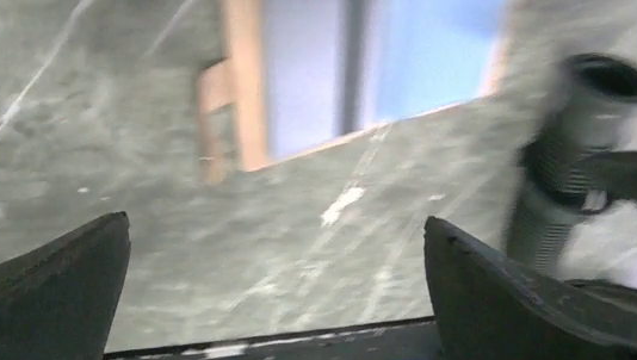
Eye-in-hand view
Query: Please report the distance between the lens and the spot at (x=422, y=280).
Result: 0.439 m.
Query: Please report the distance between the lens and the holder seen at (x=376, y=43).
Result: 0.238 m.
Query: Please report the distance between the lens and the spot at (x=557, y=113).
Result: 0.353 m.
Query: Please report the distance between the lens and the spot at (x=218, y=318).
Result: 0.330 m.
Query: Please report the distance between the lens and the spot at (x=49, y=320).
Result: 0.100 m.
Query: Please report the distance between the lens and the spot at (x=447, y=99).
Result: 0.290 m.
